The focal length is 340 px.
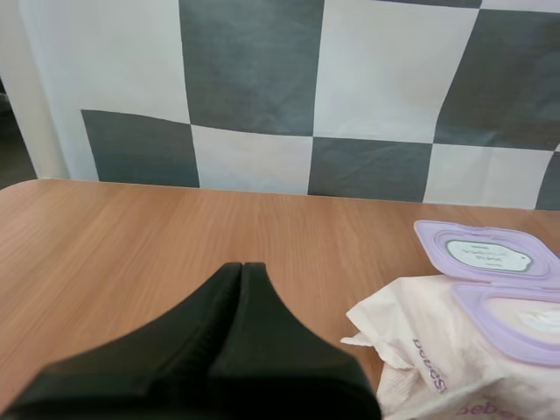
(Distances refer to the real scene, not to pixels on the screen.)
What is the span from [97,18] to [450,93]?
15.98 inches

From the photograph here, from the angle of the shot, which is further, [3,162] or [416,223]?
[3,162]

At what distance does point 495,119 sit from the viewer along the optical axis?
40.6cm

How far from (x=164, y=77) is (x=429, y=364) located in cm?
39.1

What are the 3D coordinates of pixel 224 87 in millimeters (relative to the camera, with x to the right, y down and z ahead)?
(-73, -144, 400)

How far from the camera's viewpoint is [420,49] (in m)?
0.366

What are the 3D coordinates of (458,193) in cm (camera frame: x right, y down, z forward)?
(23.3, -2.1, 45.7)

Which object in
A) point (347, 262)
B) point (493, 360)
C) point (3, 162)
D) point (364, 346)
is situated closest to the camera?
point (493, 360)

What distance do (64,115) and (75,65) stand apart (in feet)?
0.239

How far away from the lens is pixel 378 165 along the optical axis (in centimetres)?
44.1

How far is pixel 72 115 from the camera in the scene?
0.436 m

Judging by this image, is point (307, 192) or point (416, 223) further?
point (307, 192)

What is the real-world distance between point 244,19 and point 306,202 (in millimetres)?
230

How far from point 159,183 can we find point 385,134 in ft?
1.024

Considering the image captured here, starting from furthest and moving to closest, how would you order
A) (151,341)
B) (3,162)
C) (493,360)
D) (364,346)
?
(3,162), (364,346), (493,360), (151,341)

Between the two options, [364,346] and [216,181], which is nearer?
[364,346]

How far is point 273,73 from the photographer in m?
0.393

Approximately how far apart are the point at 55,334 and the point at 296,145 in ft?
1.025

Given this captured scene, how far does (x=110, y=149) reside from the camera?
0.459 m

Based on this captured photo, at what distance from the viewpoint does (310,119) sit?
417 millimetres

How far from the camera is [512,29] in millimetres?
345

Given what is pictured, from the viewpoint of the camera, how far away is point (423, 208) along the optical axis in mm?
454

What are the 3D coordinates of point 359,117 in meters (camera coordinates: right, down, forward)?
(0.089, -0.111, 0.414)
